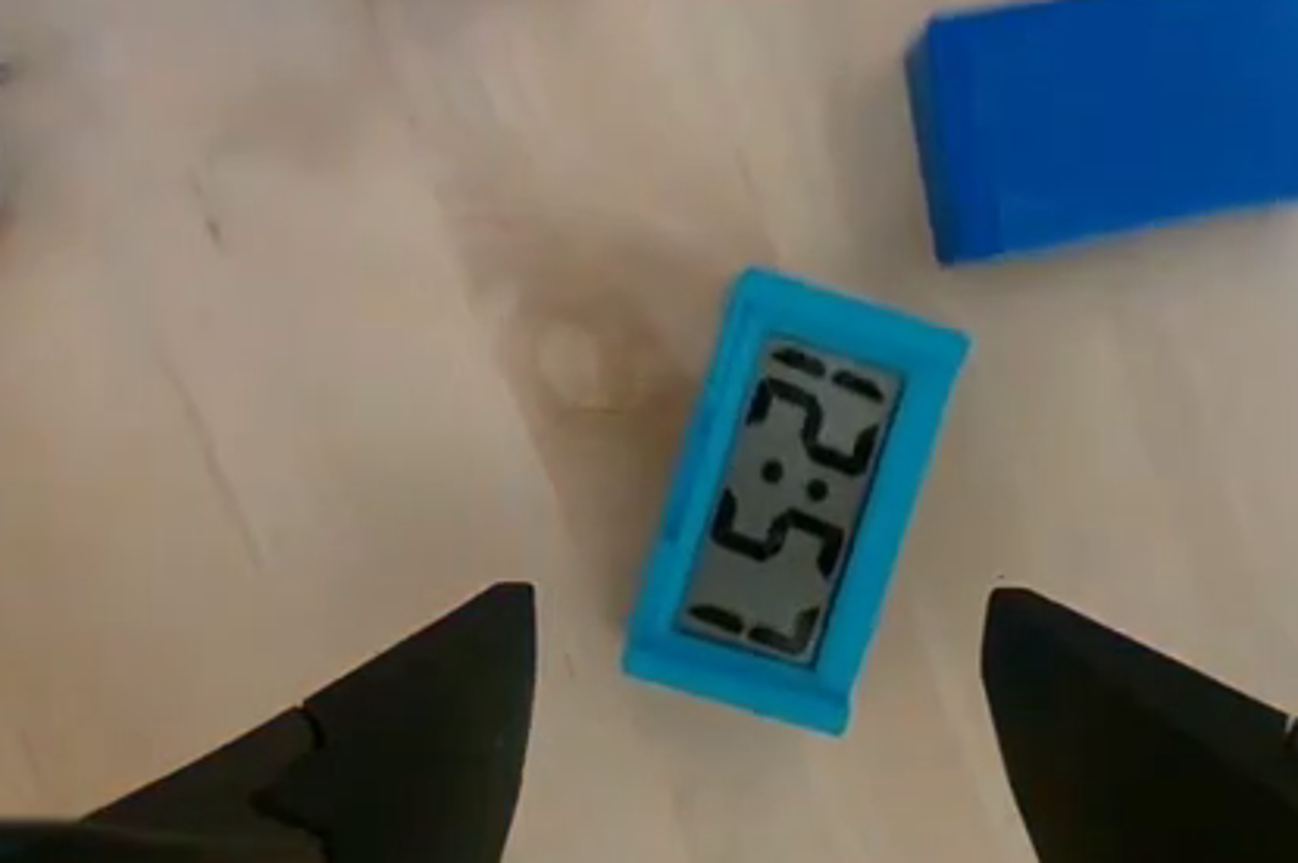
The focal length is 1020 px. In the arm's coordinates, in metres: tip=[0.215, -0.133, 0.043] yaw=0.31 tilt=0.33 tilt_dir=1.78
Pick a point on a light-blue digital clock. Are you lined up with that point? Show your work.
Light-blue digital clock: pixel (792, 492)
Where the gripper would land: (721, 571)
Offset right in the image ≈ 0.011 m
Offset up in the image ≈ 0.012 m
Image right, in the arm's axes = (cos(yaw), sin(yaw)) = (cos(0.31), sin(0.31)) = (0.952, 0.305)
Image up, in the arm's axes = (-sin(yaw), cos(yaw)) = (-0.305, 0.952)
Move = offset right × image right + offset up × image up = 0.011 × (0.952, 0.305) + 0.012 × (-0.305, 0.952) = (0.007, 0.015) m
Target = tip + move = (0.215, -0.133) + (0.007, 0.015) = (0.222, -0.118) m
Distance to move = √(0.007² + 0.015²) = 0.017 m
Lined up (within 0.02 m)? 0.017 < 0.02, so yes
